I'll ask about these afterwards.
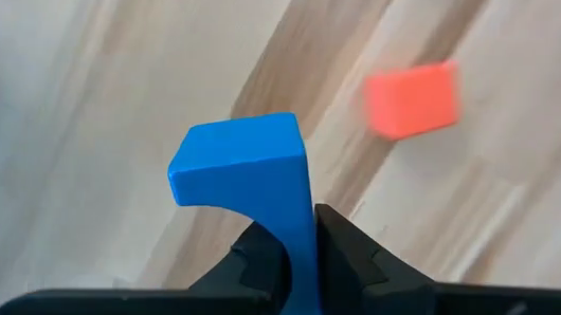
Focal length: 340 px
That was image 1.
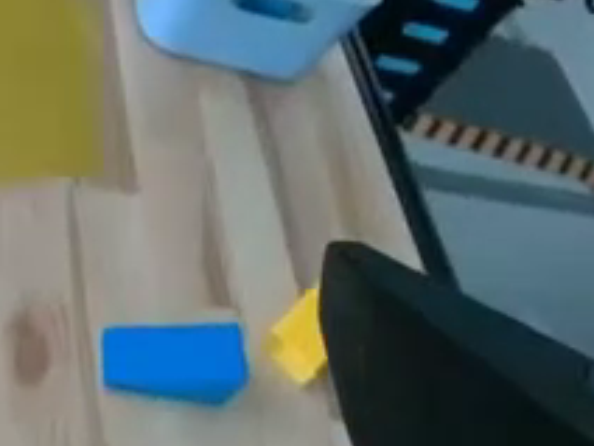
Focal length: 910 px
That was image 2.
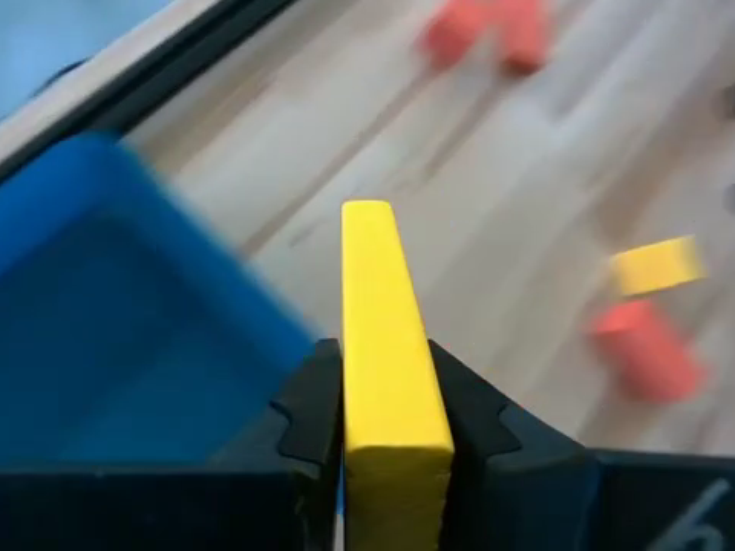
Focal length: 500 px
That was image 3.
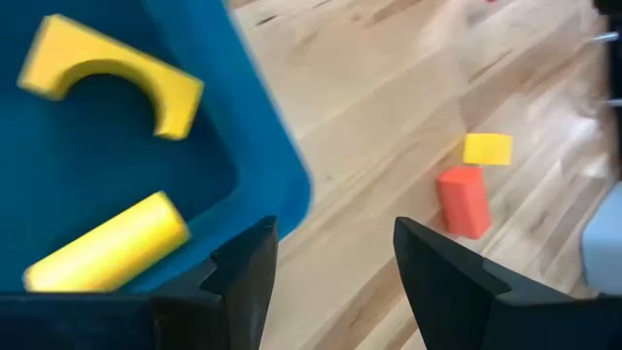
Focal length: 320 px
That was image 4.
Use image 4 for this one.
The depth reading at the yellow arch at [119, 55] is 13.3 cm.
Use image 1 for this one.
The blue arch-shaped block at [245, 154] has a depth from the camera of 7.6 cm.
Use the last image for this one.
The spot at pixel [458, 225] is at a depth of 30.0 cm.
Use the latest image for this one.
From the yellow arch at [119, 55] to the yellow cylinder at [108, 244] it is 8.3 cm.
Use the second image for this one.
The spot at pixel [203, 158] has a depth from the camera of 54.5 cm.
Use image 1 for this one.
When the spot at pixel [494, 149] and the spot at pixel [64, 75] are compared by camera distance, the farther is the spot at pixel [494, 149].
